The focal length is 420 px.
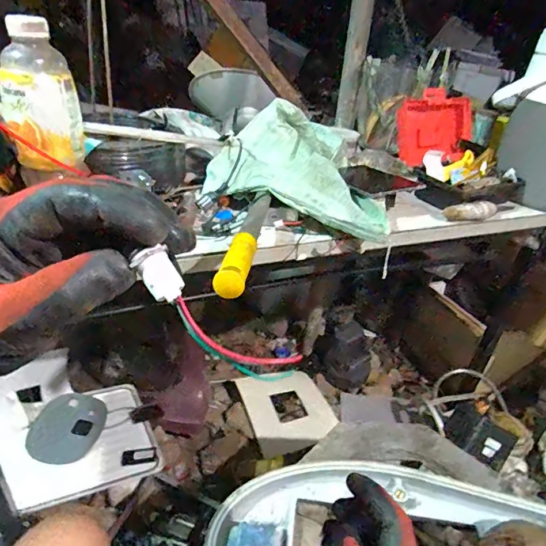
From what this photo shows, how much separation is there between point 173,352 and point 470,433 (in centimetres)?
80.0

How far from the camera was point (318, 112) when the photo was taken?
3.376 feet

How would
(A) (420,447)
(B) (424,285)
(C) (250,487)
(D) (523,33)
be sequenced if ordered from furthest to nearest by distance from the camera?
(B) (424,285) > (D) (523,33) > (A) (420,447) > (C) (250,487)

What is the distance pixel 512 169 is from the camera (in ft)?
2.775

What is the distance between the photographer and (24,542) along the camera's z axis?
1.600 feet

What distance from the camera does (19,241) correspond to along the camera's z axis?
19.9 cm

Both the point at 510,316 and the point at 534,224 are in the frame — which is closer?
the point at 534,224

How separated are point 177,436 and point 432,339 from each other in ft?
2.756

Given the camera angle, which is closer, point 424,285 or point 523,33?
point 523,33

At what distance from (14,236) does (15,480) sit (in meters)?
0.831

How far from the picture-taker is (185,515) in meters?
0.889

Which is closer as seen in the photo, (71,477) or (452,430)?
(71,477)

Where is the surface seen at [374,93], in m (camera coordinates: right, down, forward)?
(0.226, -0.399, 0.938)

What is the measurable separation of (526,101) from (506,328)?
0.608 meters

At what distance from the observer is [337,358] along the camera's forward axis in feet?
4.305

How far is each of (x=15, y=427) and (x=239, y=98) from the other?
1309 mm

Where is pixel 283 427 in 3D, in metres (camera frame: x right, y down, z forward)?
(0.028, 0.431, 1.174)

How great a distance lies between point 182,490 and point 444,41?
112.1cm

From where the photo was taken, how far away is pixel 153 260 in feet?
0.683

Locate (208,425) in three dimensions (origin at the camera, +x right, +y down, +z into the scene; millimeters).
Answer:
(-175, 411, 1138)

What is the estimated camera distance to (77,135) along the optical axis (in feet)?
1.734

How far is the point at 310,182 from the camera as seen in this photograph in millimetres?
655

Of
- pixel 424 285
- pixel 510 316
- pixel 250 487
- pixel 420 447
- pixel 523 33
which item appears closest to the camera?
pixel 250 487
